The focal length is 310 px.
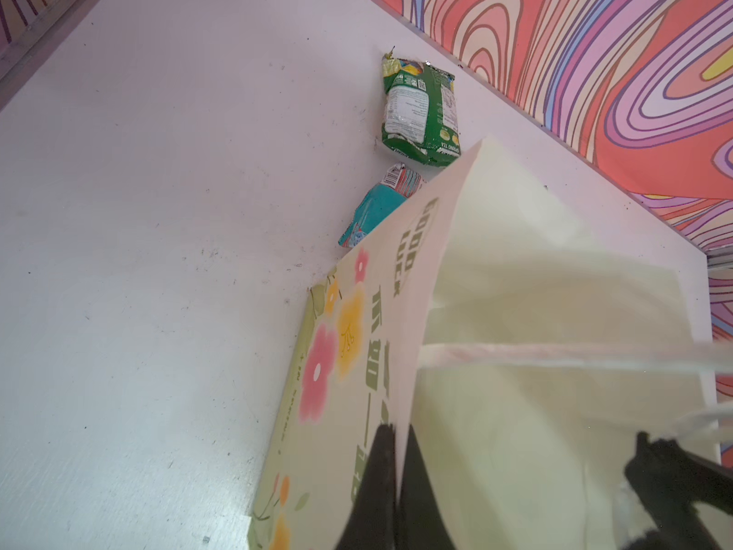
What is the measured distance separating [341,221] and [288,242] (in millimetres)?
66

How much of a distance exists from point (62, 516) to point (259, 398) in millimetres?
148

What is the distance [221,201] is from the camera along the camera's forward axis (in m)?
0.325

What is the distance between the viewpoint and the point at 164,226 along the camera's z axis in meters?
0.303

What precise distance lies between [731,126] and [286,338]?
74.8cm

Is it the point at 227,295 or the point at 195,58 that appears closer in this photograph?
the point at 227,295

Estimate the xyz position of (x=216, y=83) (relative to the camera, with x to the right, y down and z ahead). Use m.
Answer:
(-0.163, -0.198, 0.347)

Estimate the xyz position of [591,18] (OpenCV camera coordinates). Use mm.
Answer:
(319, -340, 408)

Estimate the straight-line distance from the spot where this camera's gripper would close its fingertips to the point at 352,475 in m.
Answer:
0.020

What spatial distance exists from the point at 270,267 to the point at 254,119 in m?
0.160

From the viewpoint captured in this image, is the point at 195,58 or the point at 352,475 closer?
the point at 352,475

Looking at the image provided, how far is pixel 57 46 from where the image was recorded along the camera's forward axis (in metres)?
0.306

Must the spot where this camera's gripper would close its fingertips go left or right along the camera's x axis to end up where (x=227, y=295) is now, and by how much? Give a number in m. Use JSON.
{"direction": "left", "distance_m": 0.141}

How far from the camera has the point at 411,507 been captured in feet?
0.211

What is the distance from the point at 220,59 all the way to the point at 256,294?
9.98 inches

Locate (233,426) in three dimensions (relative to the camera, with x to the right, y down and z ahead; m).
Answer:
(-0.120, 0.130, 0.292)

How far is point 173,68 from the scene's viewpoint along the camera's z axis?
0.334 m

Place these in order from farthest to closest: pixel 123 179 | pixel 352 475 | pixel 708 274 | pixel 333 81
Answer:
pixel 708 274 → pixel 333 81 → pixel 123 179 → pixel 352 475

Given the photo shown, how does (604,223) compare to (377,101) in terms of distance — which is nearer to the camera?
(377,101)

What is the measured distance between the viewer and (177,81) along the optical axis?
0.333 metres

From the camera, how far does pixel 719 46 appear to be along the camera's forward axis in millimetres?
384

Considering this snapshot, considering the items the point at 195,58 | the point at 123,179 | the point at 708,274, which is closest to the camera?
the point at 123,179

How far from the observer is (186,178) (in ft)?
1.042

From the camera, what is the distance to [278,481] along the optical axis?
214 mm

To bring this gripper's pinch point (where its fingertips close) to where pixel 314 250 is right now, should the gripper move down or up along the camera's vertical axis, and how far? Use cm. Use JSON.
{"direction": "up", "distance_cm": 7.5}

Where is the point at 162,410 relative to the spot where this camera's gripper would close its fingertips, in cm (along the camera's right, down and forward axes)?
(-18.0, 6.0, 18.2)

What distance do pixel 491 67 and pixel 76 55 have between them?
546mm
